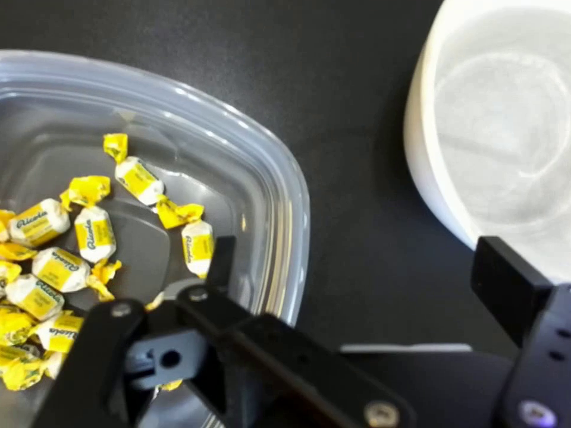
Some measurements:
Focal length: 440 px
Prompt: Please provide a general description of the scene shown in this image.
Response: A clear plastic container holding a number of wrapped sweets rests on a dark surface, with an empty white container nearby. Parts of a black gripper extend into the lower portion of the view.

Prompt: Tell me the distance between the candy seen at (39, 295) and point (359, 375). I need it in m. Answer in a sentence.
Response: They're about 0.184 m apart.

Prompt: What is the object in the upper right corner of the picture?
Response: An empty white bowl

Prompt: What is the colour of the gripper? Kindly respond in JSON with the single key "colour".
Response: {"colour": "black"}

